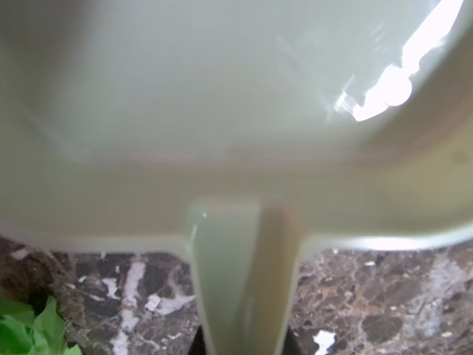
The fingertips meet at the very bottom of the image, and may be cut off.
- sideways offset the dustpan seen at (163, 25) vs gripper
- 1.7 cm left
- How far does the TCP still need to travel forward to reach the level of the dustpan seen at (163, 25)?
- ~1.5 cm
